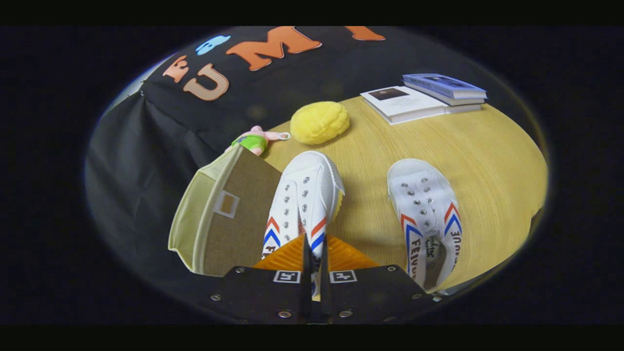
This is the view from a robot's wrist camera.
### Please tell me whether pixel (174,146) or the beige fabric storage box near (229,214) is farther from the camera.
It's pixel (174,146).

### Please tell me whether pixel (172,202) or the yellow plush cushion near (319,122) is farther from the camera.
It's pixel (172,202).

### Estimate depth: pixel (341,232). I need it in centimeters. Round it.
It's about 19 cm away.

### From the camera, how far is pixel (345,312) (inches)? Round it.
Somewhere near 2 in.

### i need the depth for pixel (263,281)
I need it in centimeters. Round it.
7 cm, roughly.

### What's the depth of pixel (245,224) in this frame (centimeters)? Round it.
It's 18 cm away.

